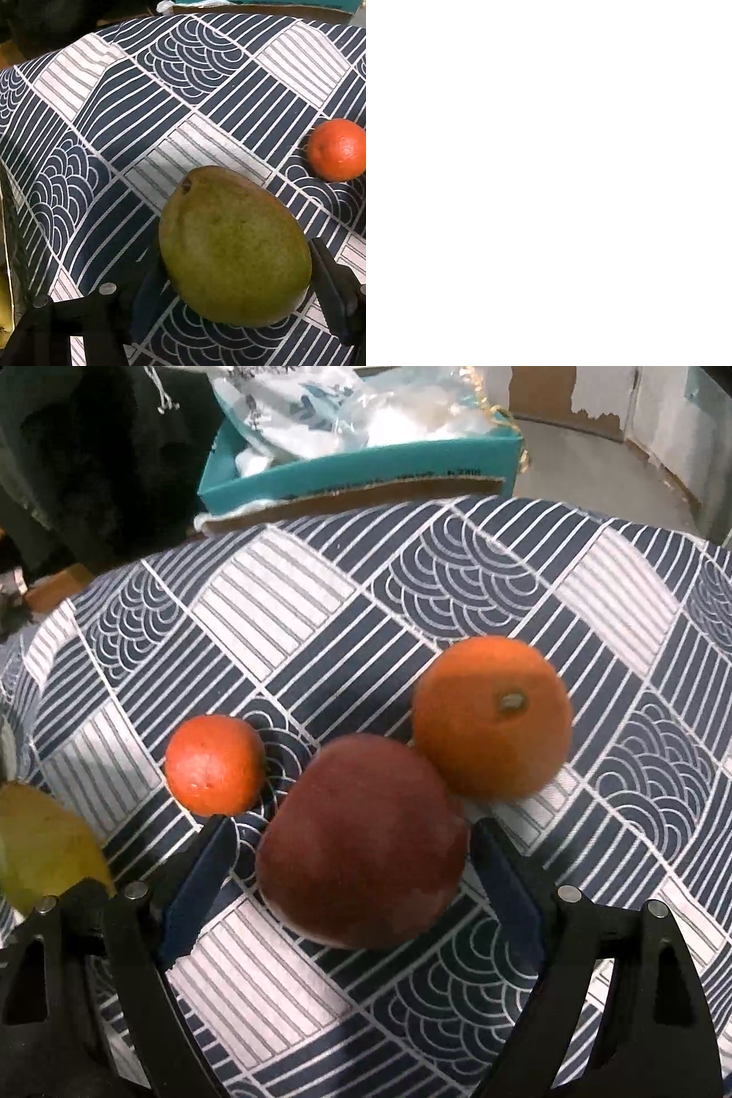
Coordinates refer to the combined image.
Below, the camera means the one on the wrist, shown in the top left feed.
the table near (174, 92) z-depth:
0.179 metres
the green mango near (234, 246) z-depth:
0.080 metres
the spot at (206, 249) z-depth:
0.082 metres
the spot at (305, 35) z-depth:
0.179 metres
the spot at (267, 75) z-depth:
0.186 metres
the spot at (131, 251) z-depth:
0.140 metres
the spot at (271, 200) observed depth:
0.091 metres
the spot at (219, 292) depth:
0.083 metres
